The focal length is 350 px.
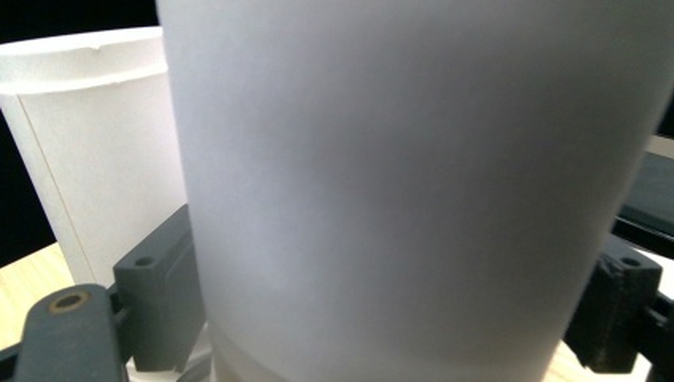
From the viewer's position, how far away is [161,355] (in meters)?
0.068

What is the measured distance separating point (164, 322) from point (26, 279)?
0.436 m

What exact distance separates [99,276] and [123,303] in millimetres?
82

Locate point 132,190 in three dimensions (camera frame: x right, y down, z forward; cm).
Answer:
(-6.9, 0.0, 11.7)

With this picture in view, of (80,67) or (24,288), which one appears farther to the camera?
(24,288)

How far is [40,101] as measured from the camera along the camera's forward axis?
0.332 feet

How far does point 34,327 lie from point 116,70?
0.081m

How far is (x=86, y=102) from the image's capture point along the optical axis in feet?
0.343

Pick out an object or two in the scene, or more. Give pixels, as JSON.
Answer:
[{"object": "cup", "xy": [398, 182]}]

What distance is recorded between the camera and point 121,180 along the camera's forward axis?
11.5cm

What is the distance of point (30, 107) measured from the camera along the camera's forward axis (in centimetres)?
10.2

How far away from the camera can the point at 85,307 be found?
5.9cm

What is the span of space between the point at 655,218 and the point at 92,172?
87.9 centimetres

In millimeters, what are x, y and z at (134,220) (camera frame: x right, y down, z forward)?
(-71, 10, 121)

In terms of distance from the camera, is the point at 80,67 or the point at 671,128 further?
the point at 671,128

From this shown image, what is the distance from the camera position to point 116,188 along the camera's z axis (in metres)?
0.116

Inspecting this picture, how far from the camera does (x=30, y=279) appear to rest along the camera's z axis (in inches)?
14.64
